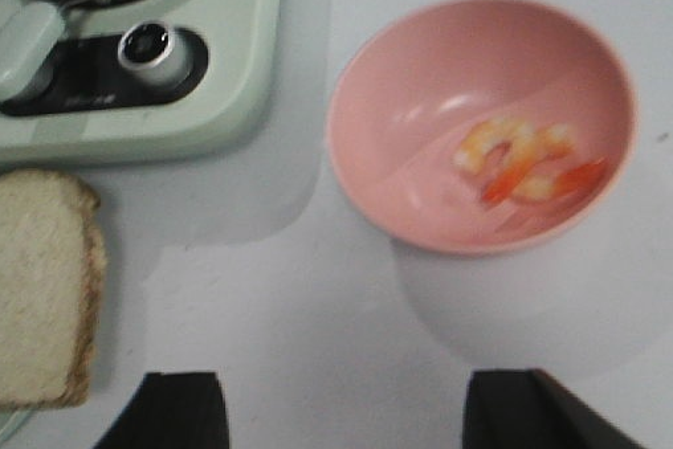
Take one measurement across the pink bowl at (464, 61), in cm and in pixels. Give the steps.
Real span ≈ 13.1 cm
Edge pixels: (327, 125), (633, 125)
Span in the image = 633 − 327 = 306 px
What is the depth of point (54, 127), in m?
0.353
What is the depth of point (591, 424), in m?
0.093
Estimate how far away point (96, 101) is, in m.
0.350
